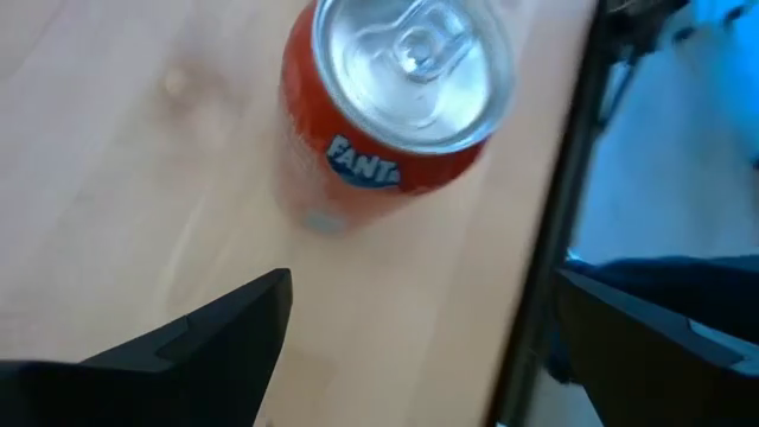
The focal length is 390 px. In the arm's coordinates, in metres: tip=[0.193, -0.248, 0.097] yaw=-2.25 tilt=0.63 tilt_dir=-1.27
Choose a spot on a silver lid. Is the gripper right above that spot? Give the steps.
Silver lid: pixel (415, 65)
Spot straight below the gripper: (328, 281)
Gap right in the picture: about -0.002 m
Gap up in the picture: about 0.065 m
Picture right, in the arm's axes = (cos(yaw), sin(yaw)) = (cos(-2.25), sin(-2.25)) = (-0.628, -0.778)
Picture up, in the arm's axes = (-sin(yaw), cos(yaw)) = (0.778, -0.628)
Move = gap right * picture right + gap up * picture up = -0.002 * (-0.628, -0.778) + 0.065 * (0.778, -0.628) = (0.052, -0.039) m
Target = tip + move = (0.193, -0.248) + (0.052, -0.039) = (0.245, -0.287) m
Length of the move = sqrt(0.052^2 + (-0.039)^2) = 0.065 m
Lined up (within 0.02 m)? 0.065 >= 0.02, so no
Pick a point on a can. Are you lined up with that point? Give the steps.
Can: pixel (396, 84)
Spot straight below the gripper: (328, 281)
Gap right in the picture: about -0.008 m, ignoring height (the point only appears right of the landing spot because of the viewpoint)
Gap up in the picture: about 0.058 m
Picture right, in the arm's axes = (cos(yaw), sin(yaw)) = (cos(-2.25), sin(-2.25)) = (-0.628, -0.778)
Picture up, in the arm's axes = (-sin(yaw), cos(yaw)) = (0.778, -0.628)
Move = gap right * picture right + gap up * picture up = -0.008 * (-0.628, -0.778) + 0.058 * (0.778, -0.628) = (0.050, -0.030) m
Target = tip + move = (0.193, -0.248) + (0.050, -0.030) = (0.243, -0.278) m
Length of the move = sqrt(0.050^2 + (-0.030)^2) = 0.058 m
Lined up (within 0.02 m)? 0.058 >= 0.02, so no
